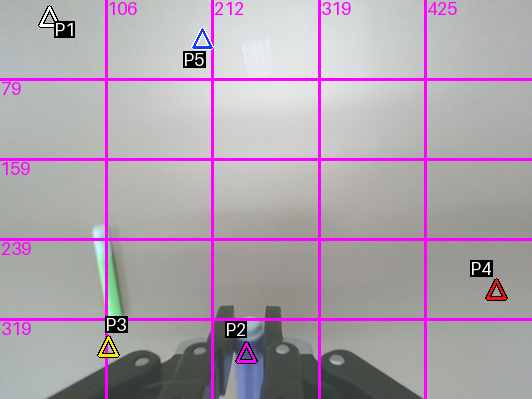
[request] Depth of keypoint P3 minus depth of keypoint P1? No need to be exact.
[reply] 14 centimetres.
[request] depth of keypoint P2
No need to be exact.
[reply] 14 centimetres.
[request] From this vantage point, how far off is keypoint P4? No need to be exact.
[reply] 34 centimetres.
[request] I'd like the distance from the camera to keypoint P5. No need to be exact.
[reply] 27 centimetres.
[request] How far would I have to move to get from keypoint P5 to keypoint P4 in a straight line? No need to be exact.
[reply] 38 centimetres.
